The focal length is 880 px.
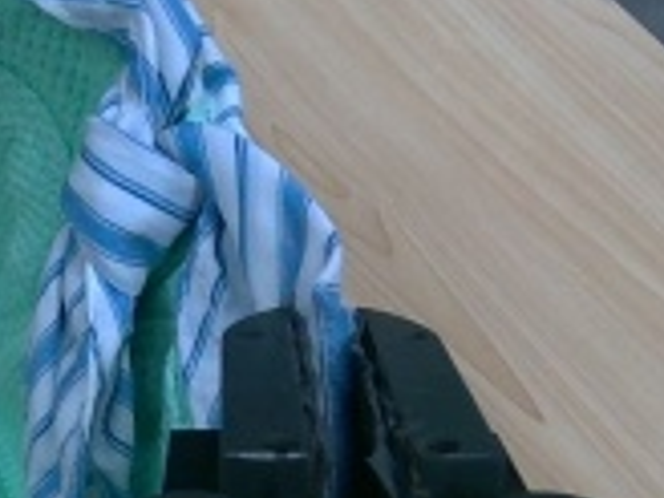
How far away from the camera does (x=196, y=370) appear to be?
0.10 meters

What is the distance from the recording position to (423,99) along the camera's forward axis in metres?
0.34

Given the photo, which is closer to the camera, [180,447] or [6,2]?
[180,447]

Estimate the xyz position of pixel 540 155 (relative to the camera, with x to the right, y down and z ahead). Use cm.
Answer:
(7.7, -3.4, 34.1)

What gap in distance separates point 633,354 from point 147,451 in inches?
9.00

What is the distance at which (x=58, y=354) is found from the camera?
4.10 inches

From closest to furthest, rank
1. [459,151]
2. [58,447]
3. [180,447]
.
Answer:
1. [180,447]
2. [58,447]
3. [459,151]

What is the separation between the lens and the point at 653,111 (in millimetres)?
375

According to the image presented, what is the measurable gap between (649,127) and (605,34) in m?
0.05

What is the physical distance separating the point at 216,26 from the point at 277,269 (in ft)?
0.82

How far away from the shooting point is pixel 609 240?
327 millimetres

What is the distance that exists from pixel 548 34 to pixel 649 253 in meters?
0.11

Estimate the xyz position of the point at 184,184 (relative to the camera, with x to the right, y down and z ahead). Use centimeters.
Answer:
(-1.7, -0.7, 10.2)

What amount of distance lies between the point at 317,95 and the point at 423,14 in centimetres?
7.0

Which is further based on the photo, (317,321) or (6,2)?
(6,2)

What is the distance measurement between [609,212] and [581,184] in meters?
0.01

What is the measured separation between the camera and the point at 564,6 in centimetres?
39.6

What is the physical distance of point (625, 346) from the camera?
0.30 metres

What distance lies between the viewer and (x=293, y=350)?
0.09 metres

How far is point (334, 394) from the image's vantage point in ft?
0.30

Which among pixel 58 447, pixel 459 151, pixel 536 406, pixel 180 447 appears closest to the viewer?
pixel 180 447

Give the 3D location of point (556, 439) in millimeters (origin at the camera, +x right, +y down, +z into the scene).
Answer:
(69, 59, 274)

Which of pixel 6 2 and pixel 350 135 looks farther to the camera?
pixel 350 135
